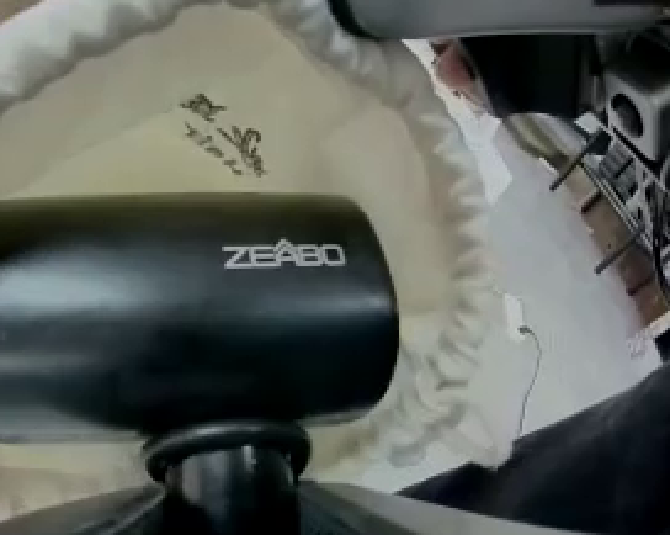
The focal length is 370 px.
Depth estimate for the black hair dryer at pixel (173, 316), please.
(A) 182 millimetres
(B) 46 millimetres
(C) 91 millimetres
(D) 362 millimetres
C
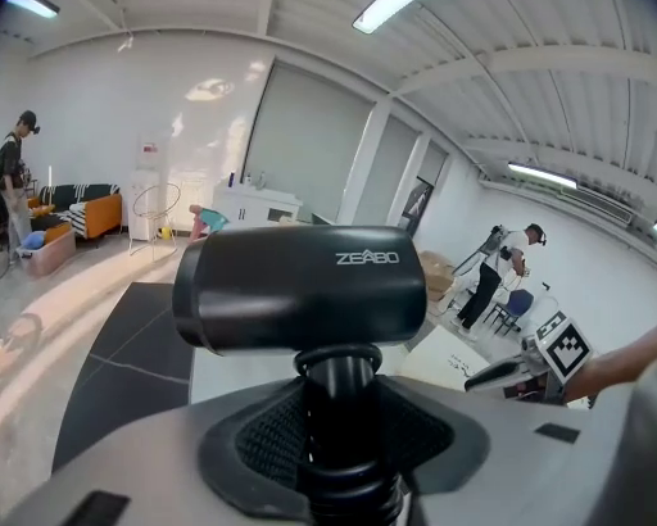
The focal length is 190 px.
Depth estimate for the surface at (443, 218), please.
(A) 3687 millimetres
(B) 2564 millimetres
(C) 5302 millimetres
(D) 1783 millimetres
A
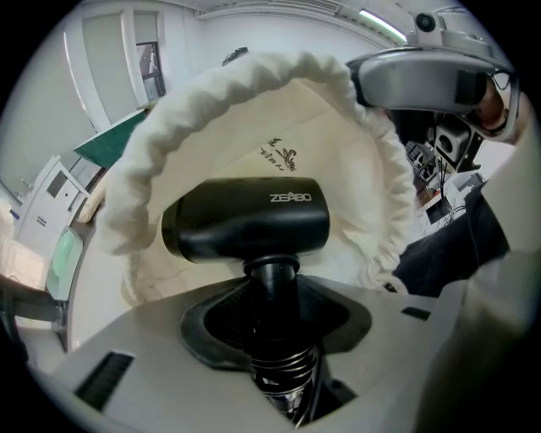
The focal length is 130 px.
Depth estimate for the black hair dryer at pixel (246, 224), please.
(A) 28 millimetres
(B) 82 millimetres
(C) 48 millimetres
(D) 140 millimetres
B
